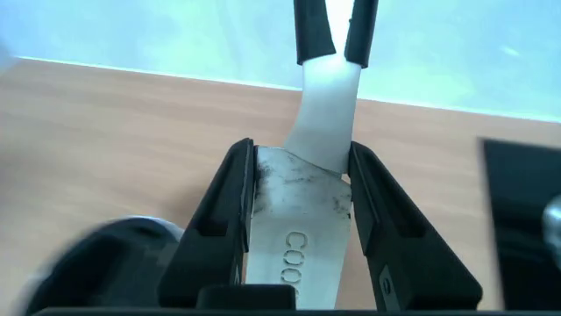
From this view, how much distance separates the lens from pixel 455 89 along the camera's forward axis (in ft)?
1.818

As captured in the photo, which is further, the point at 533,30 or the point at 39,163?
the point at 39,163

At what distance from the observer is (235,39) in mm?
618

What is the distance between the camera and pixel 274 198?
0.127 metres

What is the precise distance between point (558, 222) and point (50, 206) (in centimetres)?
90.9

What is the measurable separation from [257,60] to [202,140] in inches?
8.65

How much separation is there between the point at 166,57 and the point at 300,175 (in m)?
0.723

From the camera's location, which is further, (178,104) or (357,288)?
(178,104)

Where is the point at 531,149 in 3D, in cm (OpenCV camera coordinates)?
(46.8, -1.3, 52.5)

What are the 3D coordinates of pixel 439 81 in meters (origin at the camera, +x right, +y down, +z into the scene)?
(0.310, -0.146, 0.548)

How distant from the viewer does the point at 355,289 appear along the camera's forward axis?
16.22 inches

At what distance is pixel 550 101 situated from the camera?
51.6cm

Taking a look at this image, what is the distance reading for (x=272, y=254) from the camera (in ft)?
0.435

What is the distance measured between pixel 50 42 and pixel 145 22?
0.405 metres

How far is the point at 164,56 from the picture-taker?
73.0cm

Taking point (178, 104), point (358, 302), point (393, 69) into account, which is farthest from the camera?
point (178, 104)

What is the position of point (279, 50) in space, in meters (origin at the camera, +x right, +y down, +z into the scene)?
(0.000, -0.225, 0.605)

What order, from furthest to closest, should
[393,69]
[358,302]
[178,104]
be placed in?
[178,104] > [393,69] > [358,302]

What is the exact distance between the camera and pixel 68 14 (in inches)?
28.21

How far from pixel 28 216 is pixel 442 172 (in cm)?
80.9

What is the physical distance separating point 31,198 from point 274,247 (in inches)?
27.58

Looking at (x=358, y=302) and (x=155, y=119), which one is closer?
(x=358, y=302)

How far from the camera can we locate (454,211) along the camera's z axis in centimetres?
47.3
